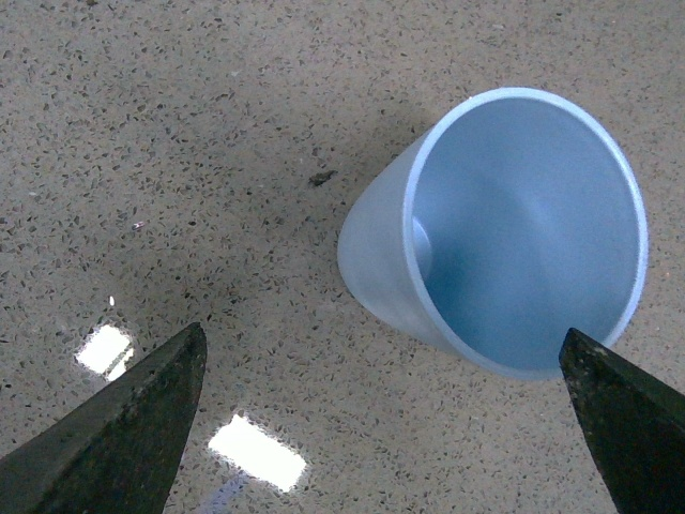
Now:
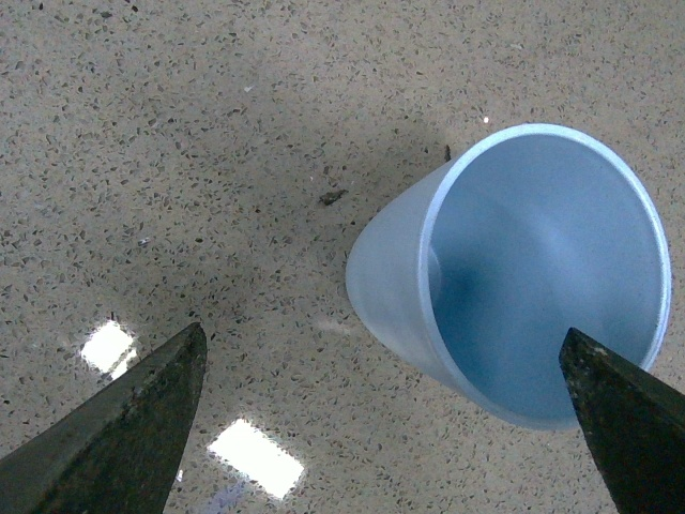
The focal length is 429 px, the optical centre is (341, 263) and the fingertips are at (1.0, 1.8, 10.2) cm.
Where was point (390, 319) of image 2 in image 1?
[381, 290]
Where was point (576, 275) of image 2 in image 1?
[558, 241]
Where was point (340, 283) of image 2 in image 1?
[333, 262]
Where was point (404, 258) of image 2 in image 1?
[387, 224]
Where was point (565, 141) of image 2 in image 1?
[541, 105]
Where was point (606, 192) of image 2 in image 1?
[581, 156]
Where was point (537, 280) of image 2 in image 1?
[522, 246]
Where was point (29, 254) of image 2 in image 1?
[25, 240]
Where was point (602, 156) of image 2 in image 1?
[577, 118]
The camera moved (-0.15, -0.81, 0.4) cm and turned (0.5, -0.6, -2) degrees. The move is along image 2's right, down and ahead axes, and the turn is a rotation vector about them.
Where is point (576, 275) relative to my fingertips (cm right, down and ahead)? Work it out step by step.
Match in image 1: (558, 241)
Lens distortion: small
Corrected for the turn = (558, 241) rotated by (-0.5, 0.6, 2) degrees = (564, 252)
Shift in y = 252 - 275 = -23 px
Pixels from centre = 252 - 263 = -11 px
Depth = (focal length · move down - pixels from centre · move ahead) / shift = (429 · (-0.81) - (-11) · 0.4) / (-23) = (-347.49 - (-4.4)) / (-23) = -343.09 / (-23) = 14.9 cm
Right of the camera = (x - centre x) · depth / focal length = (576 - 341) · 14.9 / 429 = 8.2 cm
Down from the camera = (y - centre y) · depth / focal length = (275 - 263) · 14.9 / 429 = 0.4 cm
From the fingertips = (right, down, depth) - fingertips = (8.2, 0.4, 14.9) - (1.0, 1.8, 10.2) = (7.2, -1.4, 4.7) cm
Between the fingers? no
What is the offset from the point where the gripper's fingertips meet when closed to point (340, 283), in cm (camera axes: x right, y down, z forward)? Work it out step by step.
Match in image 1: (333, 262)
Lens distortion: small
Corrected for the turn = (333, 262) rotated by (-0.5, 0.6, 2) degrees = (337, 266)
Shift in y = 266 - 283 = -17 px
Pixels from centre = 266 - 263 = 3 px
Depth = (focal length · move down - pixels from centre · move ahead) / shift = (429 · (-0.81) - 3 · 0.4) / (-17) = (-347.49 - 1.2) / (-17) = -348.69 / (-17) = 20.5 cm
Right of the camera = (x - centre x) · depth / focal length = (340 - 341) · 20.5 / 429 = 0.0 cm
Down from the camera = (y - centre y) · depth / focal length = (283 - 263) · 20.5 / 429 = 1.0 cm
From the fingertips = (right, down, depth) - fingertips = (0.0, 1.0, 20.5) - (1.0, 1.8, 10.2) = (-1.0, -0.8, 10.3) cm
Between the fingers? no
